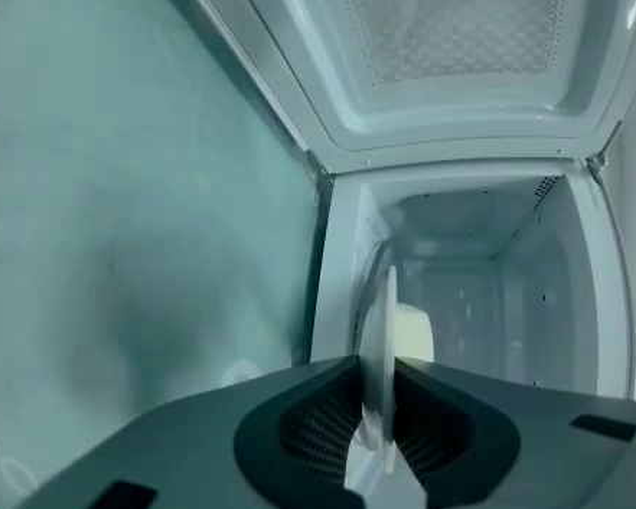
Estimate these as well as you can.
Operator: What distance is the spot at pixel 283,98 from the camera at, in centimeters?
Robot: 13.2
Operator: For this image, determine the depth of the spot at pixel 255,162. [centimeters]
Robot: 14.5
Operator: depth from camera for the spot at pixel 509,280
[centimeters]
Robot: 25.3
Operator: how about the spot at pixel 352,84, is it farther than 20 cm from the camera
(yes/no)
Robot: no
